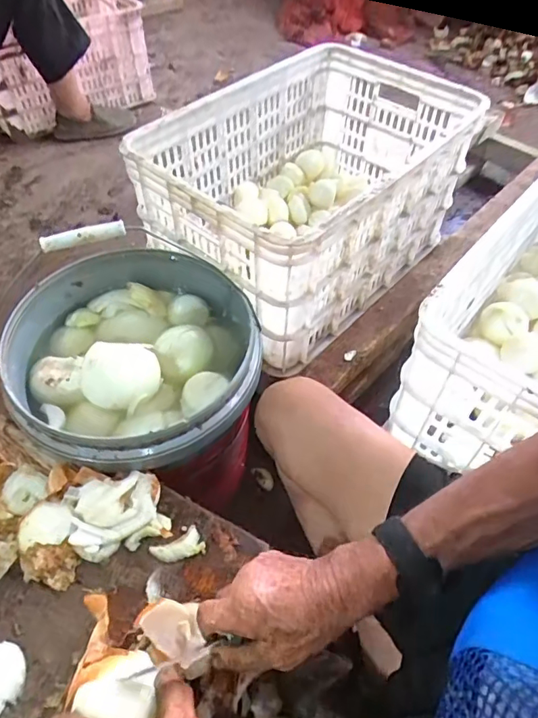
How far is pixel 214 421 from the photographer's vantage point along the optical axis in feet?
1.79

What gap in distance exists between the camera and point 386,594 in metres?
0.38

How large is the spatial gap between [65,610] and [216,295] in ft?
1.36

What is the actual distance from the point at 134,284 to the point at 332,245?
272 mm

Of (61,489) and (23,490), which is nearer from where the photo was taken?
(61,489)

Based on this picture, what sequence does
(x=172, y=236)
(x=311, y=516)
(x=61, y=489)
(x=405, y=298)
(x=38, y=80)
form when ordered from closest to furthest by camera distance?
(x=61, y=489) < (x=311, y=516) < (x=172, y=236) < (x=405, y=298) < (x=38, y=80)

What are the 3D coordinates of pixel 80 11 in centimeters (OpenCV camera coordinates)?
(-54.2, -100.1, 141.7)

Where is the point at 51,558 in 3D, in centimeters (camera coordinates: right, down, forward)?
(-21.4, 19.5, 48.3)

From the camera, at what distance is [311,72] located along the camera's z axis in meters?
0.87

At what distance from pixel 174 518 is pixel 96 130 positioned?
122.7 centimetres

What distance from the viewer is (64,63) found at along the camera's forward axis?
1238 mm

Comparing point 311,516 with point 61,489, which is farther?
point 311,516

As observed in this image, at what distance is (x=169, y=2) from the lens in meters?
1.66

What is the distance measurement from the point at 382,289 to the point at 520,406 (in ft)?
1.52

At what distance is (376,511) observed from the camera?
0.53 metres

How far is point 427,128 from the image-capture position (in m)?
0.90

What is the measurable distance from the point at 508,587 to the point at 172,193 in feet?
1.88

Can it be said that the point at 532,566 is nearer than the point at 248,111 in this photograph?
Yes

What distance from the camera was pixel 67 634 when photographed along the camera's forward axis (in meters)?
0.46

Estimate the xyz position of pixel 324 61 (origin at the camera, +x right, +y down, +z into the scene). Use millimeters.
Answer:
(97, -518, 859)

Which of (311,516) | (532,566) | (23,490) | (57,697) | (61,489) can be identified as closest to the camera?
(532,566)

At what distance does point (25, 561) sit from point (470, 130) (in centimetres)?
88.7

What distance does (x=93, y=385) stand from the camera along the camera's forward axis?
57.7cm
